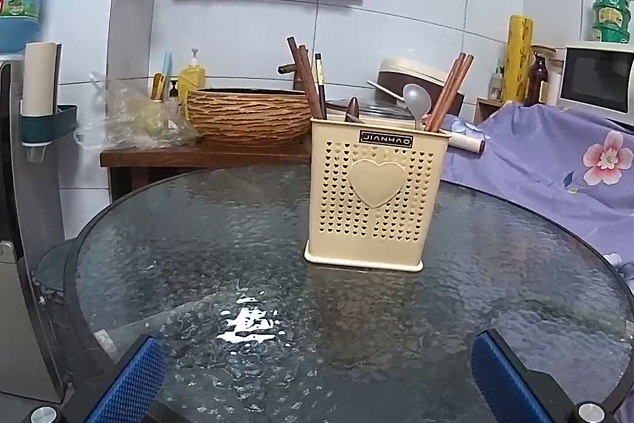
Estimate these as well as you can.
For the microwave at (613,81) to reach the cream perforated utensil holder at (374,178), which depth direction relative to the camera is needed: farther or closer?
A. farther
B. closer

B. closer

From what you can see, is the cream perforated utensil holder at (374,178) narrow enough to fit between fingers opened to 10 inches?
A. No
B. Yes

B. Yes

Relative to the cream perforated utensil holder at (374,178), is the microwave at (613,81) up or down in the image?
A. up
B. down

A. up

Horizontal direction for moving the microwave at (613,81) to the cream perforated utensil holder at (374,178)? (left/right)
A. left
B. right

A. left

